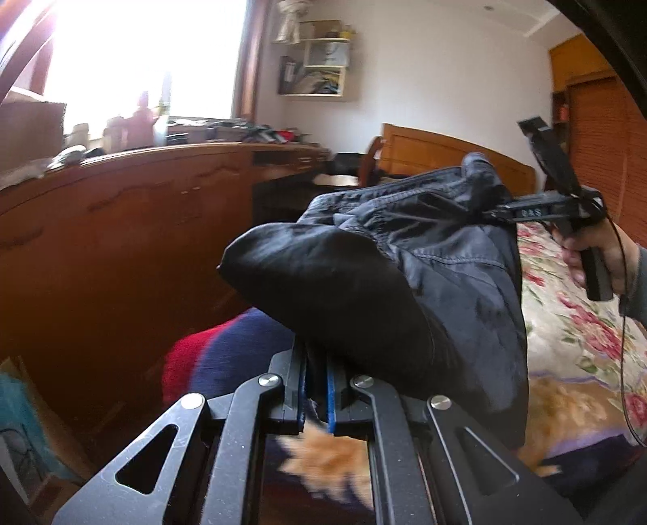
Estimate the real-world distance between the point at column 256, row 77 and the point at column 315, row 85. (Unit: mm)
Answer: 512
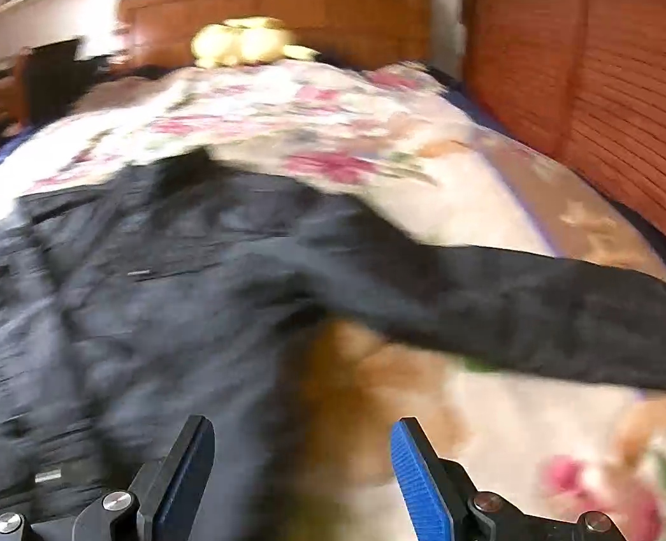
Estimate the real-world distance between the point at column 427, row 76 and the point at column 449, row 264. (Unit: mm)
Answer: 1245
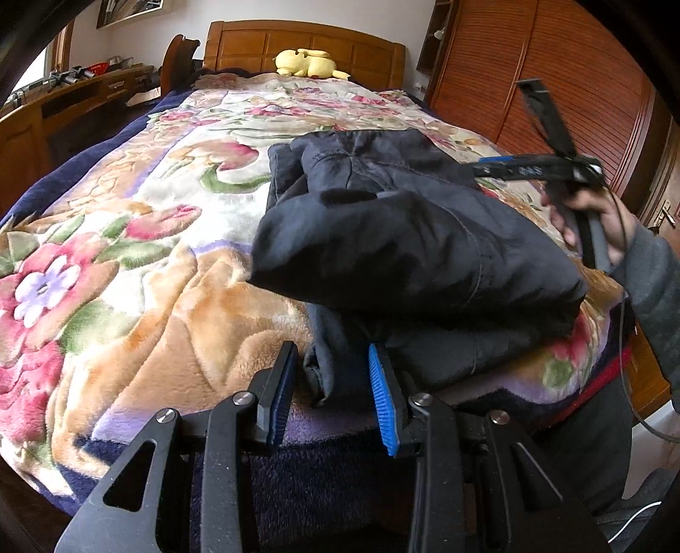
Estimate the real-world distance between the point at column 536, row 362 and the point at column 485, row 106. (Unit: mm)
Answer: 1462
